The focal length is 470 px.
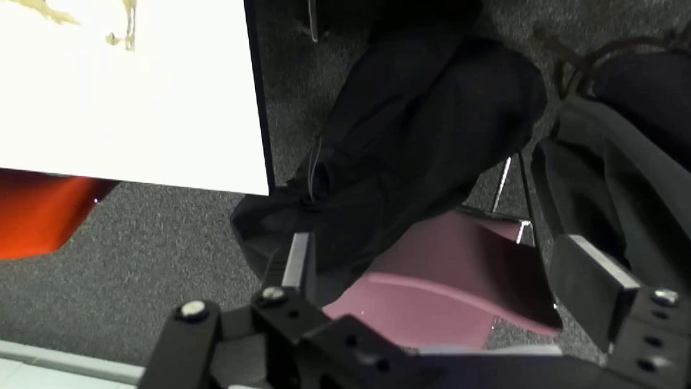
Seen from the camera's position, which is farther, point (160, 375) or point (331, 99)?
point (331, 99)

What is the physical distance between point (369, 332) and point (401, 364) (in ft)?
0.04

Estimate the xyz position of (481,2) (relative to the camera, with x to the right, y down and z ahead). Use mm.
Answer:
(382, -539, 1289)

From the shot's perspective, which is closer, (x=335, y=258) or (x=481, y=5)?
(x=335, y=258)

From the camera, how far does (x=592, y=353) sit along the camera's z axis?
5.397ft

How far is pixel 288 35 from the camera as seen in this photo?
1.41 m

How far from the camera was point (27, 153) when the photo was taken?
0.76 metres

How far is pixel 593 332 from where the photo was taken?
0.443 ft

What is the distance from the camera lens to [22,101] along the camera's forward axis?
2.290 ft

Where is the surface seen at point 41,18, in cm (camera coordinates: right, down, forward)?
(-39.6, -23.0, 61.2)

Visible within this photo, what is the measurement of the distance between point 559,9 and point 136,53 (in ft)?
3.76

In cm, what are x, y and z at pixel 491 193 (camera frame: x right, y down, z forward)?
(47.1, -0.2, 147.2)

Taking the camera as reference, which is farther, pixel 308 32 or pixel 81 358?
pixel 81 358

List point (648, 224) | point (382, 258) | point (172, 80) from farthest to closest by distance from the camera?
point (382, 258) > point (172, 80) > point (648, 224)

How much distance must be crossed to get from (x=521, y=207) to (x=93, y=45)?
1259 mm

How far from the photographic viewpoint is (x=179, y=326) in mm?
100

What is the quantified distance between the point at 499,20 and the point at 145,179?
1.08m

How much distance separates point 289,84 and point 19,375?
215.5 cm

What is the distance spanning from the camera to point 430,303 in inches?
40.99

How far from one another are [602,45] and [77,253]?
2227mm

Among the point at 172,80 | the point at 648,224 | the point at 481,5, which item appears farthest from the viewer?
the point at 481,5

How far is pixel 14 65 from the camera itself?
66.6cm

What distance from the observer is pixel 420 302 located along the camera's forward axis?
3.437 ft
